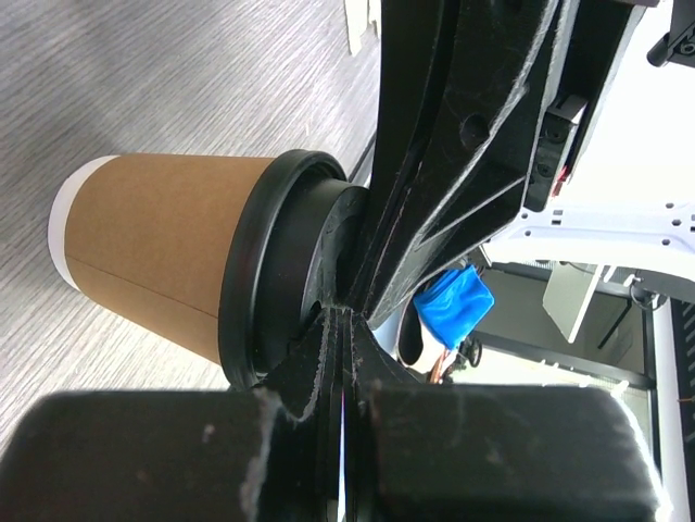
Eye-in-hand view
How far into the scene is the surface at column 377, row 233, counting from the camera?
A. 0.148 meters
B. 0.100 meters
A
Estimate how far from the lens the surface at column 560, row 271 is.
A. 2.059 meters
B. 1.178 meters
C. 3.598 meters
B
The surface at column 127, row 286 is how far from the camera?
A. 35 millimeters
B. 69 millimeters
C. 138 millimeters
C
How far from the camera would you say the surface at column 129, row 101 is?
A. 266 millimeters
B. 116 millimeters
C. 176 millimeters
C
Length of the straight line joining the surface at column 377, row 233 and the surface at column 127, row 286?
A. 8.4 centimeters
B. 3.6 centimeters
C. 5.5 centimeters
A
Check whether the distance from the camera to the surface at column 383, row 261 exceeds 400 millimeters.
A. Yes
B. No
B
